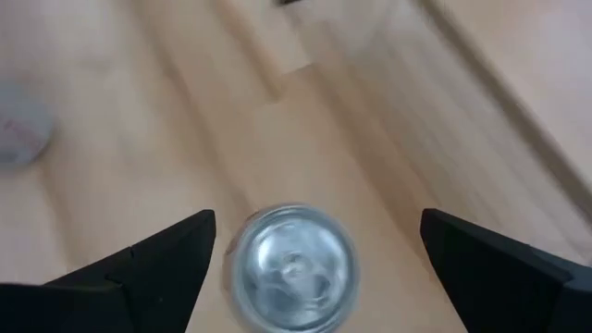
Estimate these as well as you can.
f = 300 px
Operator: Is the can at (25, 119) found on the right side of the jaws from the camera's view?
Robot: no
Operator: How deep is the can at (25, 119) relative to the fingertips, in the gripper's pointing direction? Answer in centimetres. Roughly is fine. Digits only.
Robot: 13
